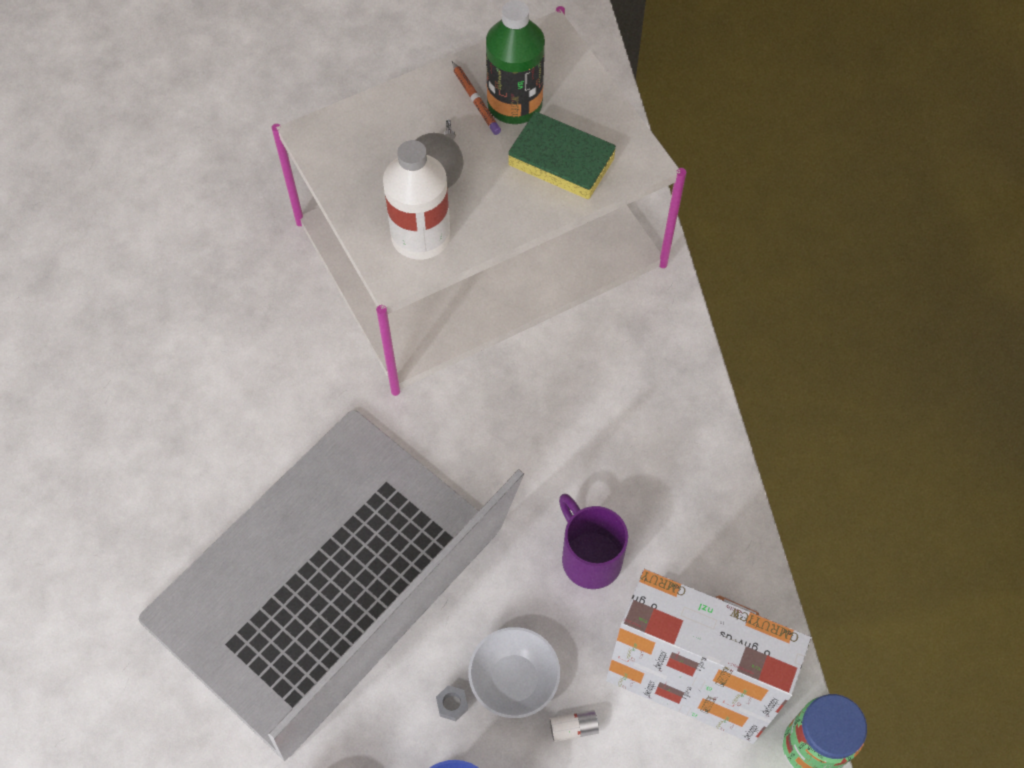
### Let me know the depth of the box at (x=706, y=657).
4.0 ft

### I want to know how far the jar at (x=825, y=733) is from the camera.
4.3 ft

### Please give distance of the jar at (x=825, y=733) from the spot at (x=541, y=320).
2.0 ft

### So how far away from us is the nut at (x=447, y=694) in this picture?
4.7 ft

### Checking: how far is the bottle at (x=515, y=65) from my camera right now?
4.8 ft

### Estimate the distance between the camera and the spot at (x=446, y=343).
5.3 ft

### At what distance from the camera does the spot at (x=425, y=599) appear?
4.6 ft

### Which of the spot at (x=612, y=58) or the spot at (x=379, y=602) is the shorter distance from the camera?
the spot at (x=379, y=602)

